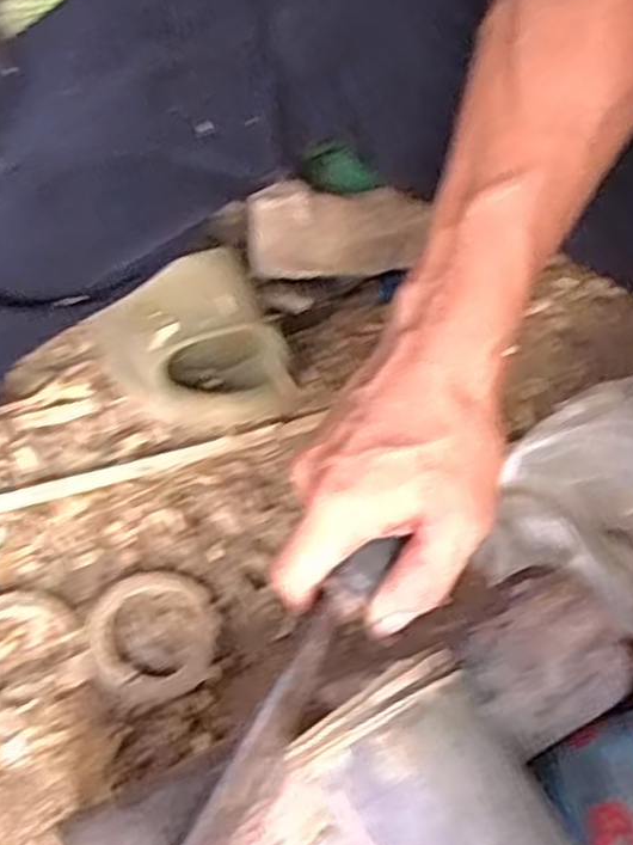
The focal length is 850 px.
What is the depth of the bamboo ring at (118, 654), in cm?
44.5
